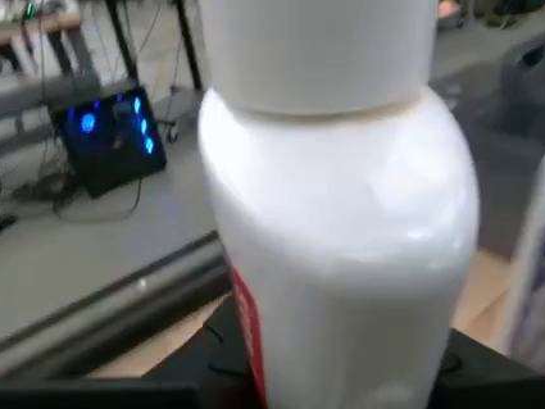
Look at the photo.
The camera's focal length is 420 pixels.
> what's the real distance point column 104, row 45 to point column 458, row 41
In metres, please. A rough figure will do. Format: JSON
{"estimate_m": 2.76}
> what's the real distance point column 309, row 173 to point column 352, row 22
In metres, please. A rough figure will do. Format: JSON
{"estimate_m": 0.02}
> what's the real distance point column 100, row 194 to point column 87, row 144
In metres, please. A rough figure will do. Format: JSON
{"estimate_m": 0.27}
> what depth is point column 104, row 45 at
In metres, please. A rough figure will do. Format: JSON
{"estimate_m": 2.53}
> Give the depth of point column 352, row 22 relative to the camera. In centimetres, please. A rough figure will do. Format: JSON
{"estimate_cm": 5}
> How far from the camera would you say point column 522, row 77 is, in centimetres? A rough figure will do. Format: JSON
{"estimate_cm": 34}
